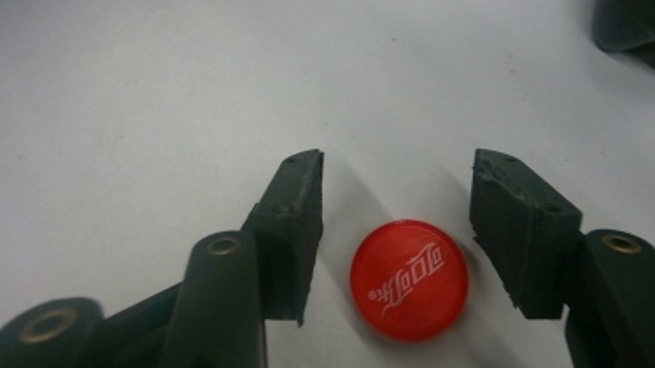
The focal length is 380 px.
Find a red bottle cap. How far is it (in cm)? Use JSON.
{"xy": [410, 279], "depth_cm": 9.7}
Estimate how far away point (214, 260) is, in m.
0.062
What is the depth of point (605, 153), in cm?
11.2
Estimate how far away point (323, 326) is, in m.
0.103
